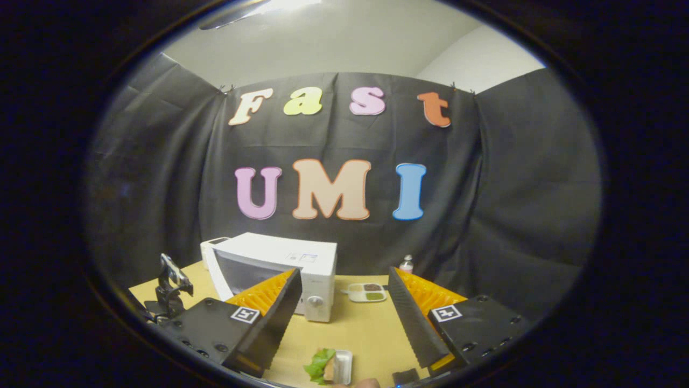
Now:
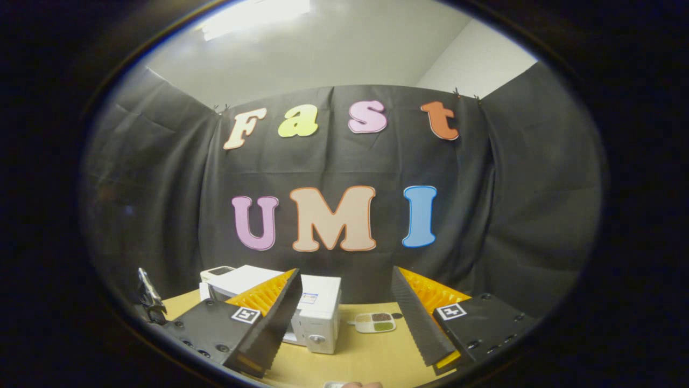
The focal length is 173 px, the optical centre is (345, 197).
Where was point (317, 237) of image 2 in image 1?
[316, 205]
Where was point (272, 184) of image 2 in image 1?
[275, 156]
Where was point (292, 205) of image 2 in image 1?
[294, 175]
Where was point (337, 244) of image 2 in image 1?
[333, 212]
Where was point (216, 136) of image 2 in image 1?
[221, 113]
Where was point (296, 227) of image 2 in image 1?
[297, 195]
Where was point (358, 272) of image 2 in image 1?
[352, 240]
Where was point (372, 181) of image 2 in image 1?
[369, 156]
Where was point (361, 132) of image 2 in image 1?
[361, 114]
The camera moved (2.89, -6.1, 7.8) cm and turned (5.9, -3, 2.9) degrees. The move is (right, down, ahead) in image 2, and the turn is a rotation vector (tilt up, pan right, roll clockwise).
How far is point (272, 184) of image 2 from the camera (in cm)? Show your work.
Match in image 1: (275, 156)
Lens distortion: too large to triangulate
Depth ≈ 76.8 cm
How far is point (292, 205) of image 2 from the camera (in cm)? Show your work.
Match in image 1: (294, 175)
Lens distortion: small
Corrected for the turn = (294, 175) rotated by (-5.9, 3, -2.9) degrees = (303, 195)
Shift in x = 303 - 292 = 11 px
Pixels from centre = 303 - 345 = -42 px
Depth = (focal length · move right - pixels from centre · move ahead) / shift = (173 · 2.89 - (-42) · 7.8) / 11 = (499.97 - (-327.6)) / 11 = 827.57 / 11 = 75.2 cm
